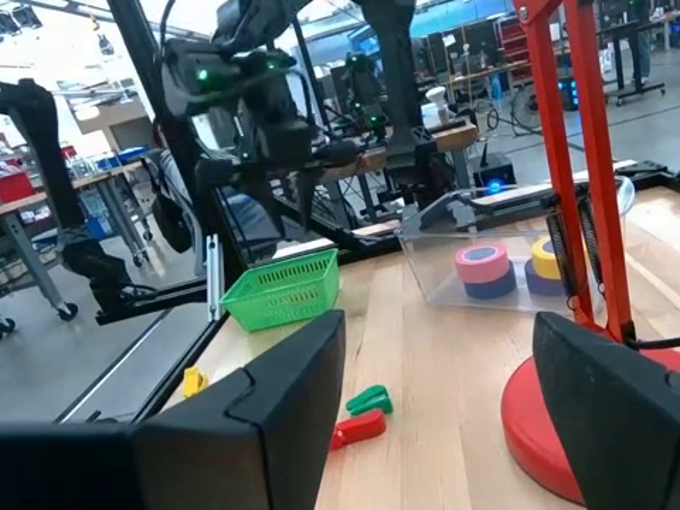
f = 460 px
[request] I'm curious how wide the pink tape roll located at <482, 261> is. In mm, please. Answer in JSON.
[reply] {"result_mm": 56}
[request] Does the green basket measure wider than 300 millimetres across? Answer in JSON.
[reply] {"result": false}
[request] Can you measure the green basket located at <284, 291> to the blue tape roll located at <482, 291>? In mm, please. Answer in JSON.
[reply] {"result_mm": 258}
